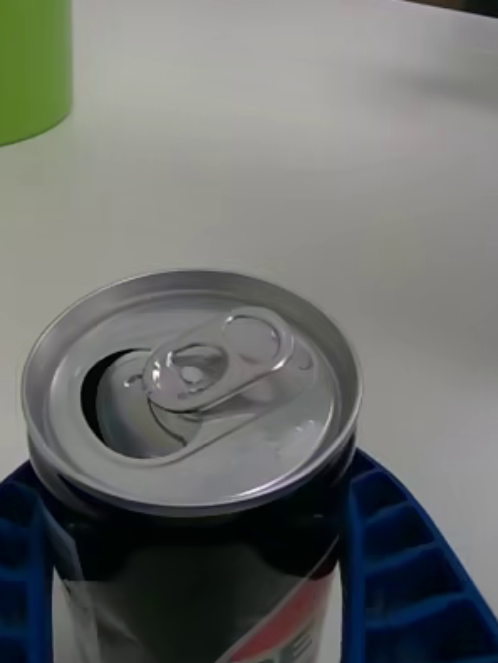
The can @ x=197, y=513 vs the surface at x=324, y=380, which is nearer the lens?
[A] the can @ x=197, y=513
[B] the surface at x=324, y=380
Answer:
[A]
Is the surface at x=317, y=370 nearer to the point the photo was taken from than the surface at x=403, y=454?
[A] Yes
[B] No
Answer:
[A]
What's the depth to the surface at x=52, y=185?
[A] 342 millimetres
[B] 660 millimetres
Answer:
[A]
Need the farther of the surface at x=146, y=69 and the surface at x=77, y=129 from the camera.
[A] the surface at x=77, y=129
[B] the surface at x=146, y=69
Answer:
[B]
